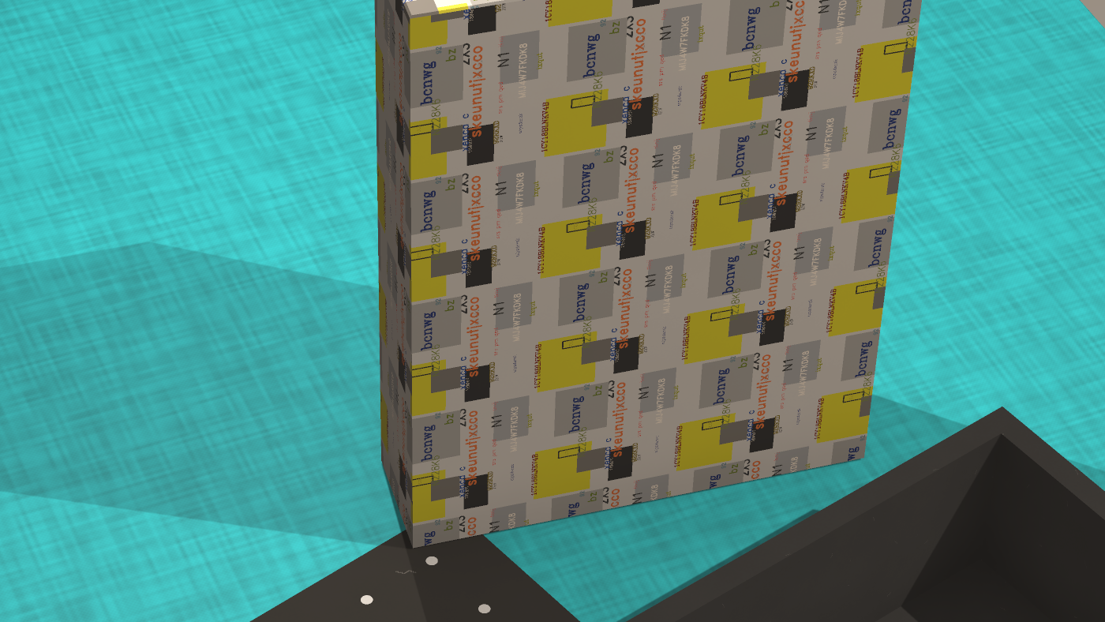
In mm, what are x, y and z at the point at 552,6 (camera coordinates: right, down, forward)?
(0, -108, 1189)

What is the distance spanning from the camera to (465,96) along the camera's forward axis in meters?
1.21

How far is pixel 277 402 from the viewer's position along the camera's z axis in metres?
1.42

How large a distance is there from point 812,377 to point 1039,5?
0.35 meters

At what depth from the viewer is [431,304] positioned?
127.0cm

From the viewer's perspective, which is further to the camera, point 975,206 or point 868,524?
point 975,206

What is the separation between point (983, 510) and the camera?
133.8 centimetres

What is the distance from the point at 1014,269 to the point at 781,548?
28.0cm

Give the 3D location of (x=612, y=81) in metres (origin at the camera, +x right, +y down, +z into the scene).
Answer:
(0.022, -0.083, 1.221)

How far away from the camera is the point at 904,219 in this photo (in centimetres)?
151.6

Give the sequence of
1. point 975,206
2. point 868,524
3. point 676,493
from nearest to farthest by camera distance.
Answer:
point 868,524, point 676,493, point 975,206

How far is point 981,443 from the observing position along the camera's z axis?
130.7cm

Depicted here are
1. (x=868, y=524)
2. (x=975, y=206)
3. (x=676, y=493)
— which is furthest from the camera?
(x=975, y=206)

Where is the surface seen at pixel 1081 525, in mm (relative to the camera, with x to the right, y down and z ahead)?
(203, 82, 1293)

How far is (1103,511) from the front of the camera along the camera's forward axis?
4.205ft

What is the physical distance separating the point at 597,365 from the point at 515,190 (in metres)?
0.10

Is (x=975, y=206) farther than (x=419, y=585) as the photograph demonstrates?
Yes

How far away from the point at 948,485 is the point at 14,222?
1.478 ft

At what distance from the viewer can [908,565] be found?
52.16 inches

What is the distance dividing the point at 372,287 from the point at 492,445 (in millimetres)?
164

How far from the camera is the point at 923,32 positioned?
1614mm

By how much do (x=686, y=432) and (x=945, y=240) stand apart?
0.21 meters

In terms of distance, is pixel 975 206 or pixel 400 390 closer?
pixel 400 390
